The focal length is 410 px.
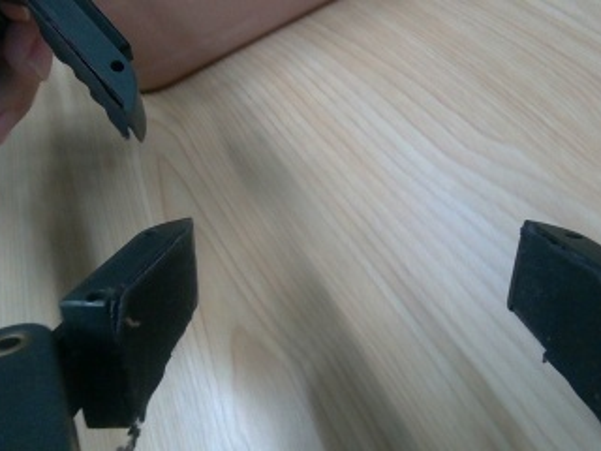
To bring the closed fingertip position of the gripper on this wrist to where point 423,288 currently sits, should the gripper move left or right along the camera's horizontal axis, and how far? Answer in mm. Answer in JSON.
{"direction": "right", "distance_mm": 30}

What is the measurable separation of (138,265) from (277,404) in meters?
0.082

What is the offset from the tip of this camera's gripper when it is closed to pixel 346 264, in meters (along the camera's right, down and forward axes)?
(0.005, 0.008, 0.040)

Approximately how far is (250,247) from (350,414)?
0.074m

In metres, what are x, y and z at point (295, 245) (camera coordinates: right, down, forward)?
(-0.002, 0.008, 0.162)

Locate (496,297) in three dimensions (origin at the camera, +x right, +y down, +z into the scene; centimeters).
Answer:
(6.5, 2.4, 13.2)

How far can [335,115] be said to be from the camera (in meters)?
0.198

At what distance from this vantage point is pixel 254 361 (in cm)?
14.1

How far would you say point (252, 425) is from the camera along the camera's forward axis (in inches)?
5.10

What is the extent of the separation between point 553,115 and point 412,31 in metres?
0.093

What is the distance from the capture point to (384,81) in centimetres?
20.4

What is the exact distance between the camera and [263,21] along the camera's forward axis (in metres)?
0.244

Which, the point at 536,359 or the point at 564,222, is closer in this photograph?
the point at 536,359

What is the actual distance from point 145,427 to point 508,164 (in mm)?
164

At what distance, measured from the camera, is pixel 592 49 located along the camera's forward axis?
7.16 inches

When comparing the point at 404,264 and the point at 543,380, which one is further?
the point at 404,264

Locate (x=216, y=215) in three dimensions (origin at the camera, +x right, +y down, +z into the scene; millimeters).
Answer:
(-37, -5, 181)

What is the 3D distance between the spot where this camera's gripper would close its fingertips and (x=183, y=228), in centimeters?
4.6

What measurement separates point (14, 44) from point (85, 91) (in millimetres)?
148

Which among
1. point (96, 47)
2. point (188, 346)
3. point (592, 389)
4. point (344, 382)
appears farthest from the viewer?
point (188, 346)

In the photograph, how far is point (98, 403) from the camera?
2.54 inches

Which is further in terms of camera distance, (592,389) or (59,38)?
(59,38)

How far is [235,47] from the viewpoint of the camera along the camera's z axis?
24.7cm

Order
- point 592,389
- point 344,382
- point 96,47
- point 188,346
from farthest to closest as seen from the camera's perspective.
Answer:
point 188,346, point 344,382, point 96,47, point 592,389

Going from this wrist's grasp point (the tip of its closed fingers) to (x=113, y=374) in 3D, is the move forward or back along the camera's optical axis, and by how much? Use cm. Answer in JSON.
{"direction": "back", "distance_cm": 4.9}

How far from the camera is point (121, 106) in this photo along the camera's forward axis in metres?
0.104

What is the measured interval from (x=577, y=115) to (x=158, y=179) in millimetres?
190
